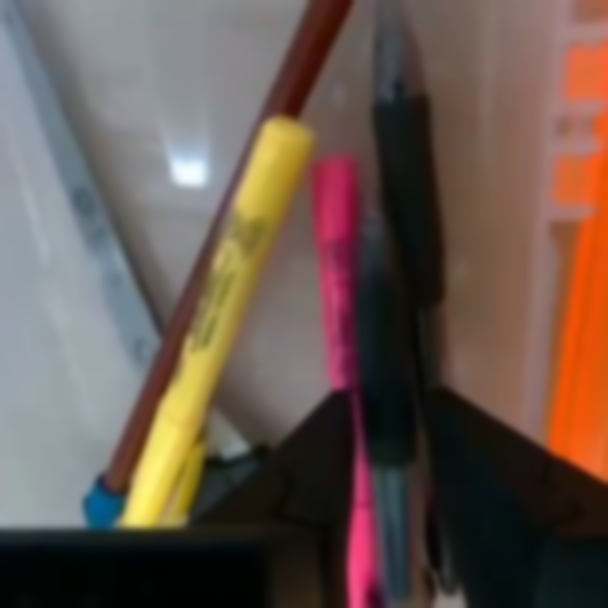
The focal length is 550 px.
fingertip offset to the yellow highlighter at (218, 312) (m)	left by 0.032, up by 0.019, forward by 0.002
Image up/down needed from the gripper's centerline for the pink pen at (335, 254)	up
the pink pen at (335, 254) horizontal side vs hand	left
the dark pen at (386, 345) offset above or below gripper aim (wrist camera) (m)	up by 0.016
